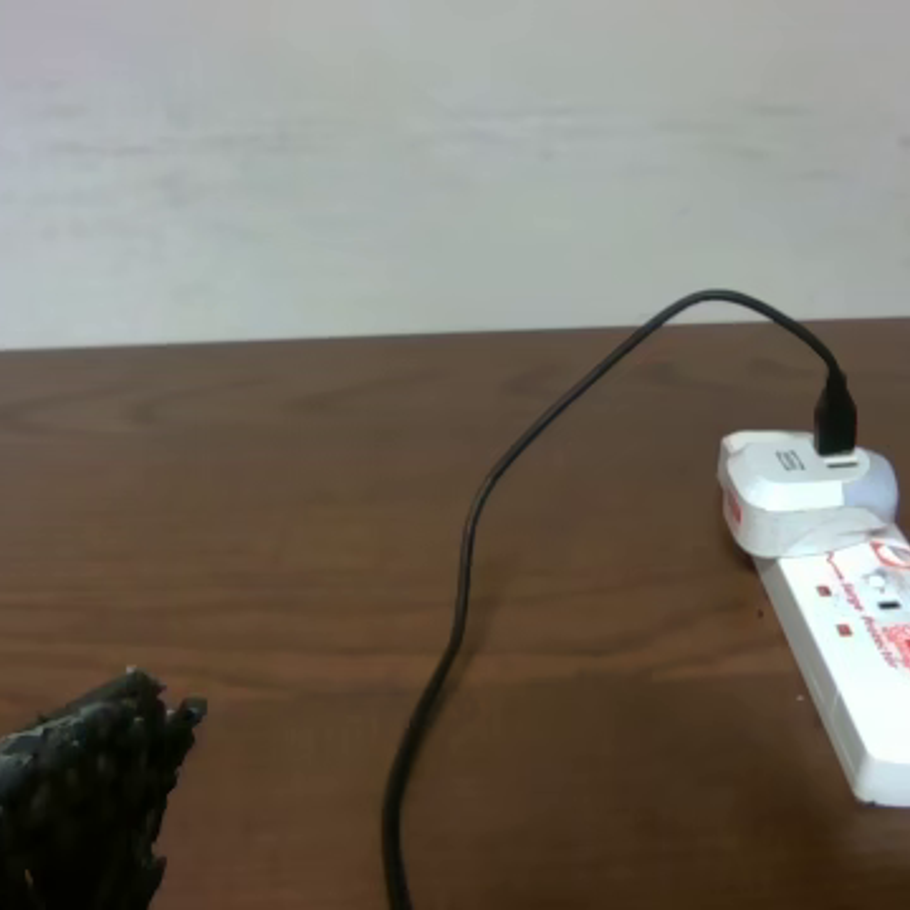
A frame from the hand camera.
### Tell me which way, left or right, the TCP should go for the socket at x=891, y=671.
right

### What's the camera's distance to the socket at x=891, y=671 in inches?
roughly 11.3in

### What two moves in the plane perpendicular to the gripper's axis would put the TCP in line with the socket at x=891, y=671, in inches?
4.5in right, then 4.6in down

